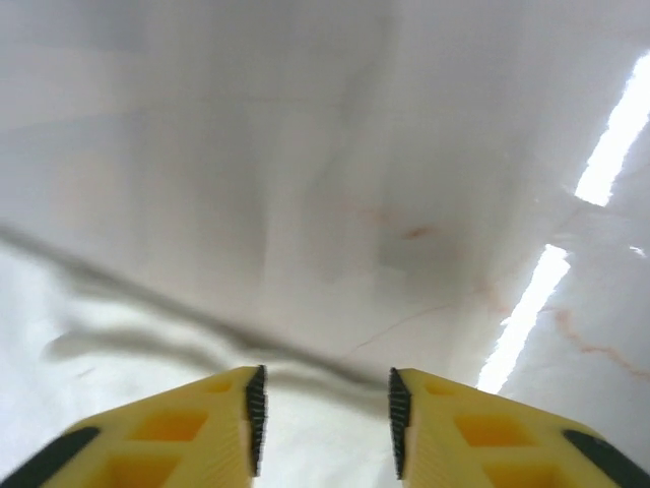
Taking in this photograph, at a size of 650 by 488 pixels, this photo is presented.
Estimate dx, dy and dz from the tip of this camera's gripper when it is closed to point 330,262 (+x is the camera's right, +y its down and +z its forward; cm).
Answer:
(0.1, -2.9, 1.2)

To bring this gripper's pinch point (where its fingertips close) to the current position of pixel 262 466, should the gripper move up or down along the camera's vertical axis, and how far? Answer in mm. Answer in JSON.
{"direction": "down", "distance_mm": 50}

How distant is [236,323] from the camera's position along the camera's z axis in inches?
4.88

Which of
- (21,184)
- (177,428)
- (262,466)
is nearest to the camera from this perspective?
(177,428)

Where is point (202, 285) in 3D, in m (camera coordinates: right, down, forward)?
(-0.037, 0.012, 0.121)

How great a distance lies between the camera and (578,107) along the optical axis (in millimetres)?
77

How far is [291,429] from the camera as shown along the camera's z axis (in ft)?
0.450

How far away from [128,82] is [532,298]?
0.372 ft

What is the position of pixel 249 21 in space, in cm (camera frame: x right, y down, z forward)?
(-1.6, -4.9, 8.7)

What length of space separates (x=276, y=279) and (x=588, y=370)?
8.4 cm

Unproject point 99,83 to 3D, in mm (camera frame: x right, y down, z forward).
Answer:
(-58, -41, 102)

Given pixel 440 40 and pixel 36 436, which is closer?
pixel 440 40

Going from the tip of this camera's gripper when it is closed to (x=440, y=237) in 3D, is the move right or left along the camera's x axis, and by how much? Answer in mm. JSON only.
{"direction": "right", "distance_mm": 27}

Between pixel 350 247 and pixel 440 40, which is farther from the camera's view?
pixel 350 247

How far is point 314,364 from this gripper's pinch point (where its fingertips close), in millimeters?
29

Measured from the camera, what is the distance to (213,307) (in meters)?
0.124

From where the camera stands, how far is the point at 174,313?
130 mm

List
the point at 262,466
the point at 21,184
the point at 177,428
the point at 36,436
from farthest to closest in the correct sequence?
the point at 36,436 → the point at 262,466 → the point at 21,184 → the point at 177,428

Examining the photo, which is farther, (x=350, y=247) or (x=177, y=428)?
(x=350, y=247)

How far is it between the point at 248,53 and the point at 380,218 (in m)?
0.049

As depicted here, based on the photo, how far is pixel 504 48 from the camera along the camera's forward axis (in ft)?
0.251

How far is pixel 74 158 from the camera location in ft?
0.375

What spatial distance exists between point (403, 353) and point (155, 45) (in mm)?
102

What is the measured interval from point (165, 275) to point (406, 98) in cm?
8.7

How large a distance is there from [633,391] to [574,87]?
0.250ft

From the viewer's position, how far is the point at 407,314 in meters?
0.107

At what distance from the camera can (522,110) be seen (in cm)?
8.0
